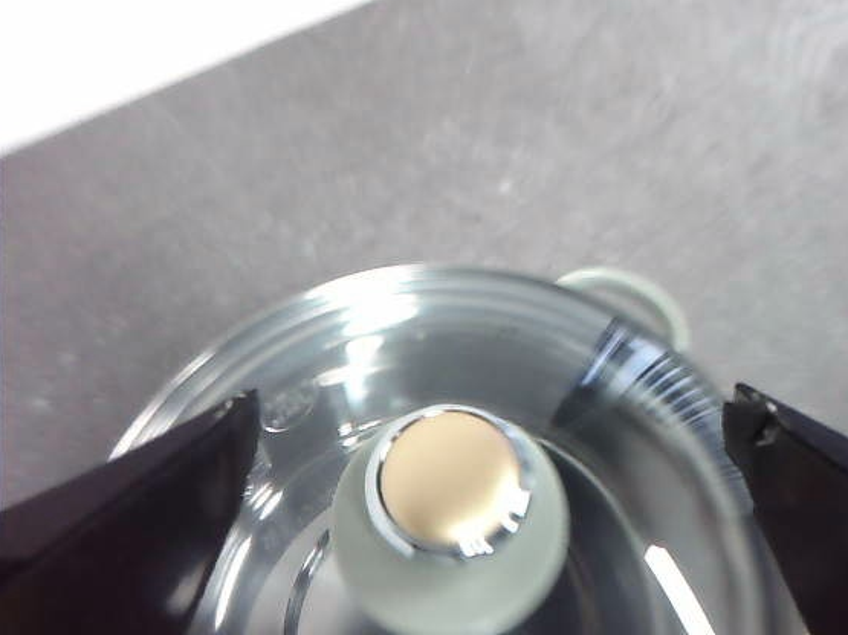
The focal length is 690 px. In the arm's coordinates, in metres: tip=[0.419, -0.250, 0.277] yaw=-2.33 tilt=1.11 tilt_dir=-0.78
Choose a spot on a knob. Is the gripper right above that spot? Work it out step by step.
Knob: pixel (449, 515)
Going straight down, the gripper lands at: (487, 580)
Error right in the picture ≈ -0.010 m
Error up in the picture ≈ 0.008 m
Picture right, in the arm's axes = (cos(yaw), sin(yaw)) = (cos(-2.33), sin(-2.33)) = (-0.688, -0.725)
Picture up, in the arm's axes = (-sin(yaw), cos(yaw)) = (0.725, -0.688)
Move = error right × picture right + error up × picture up = -0.010 × (-0.688, -0.725) + 0.008 × (0.725, -0.688) = (0.013, 0.002) m
New position = tip + move = (0.419, -0.250) + (0.013, 0.002) = (0.432, -0.248) m
Length of the move = √(0.013² + 0.002²) = 0.013 m
Lined up (within 0.02 m)? 0.013 < 0.02, so yes
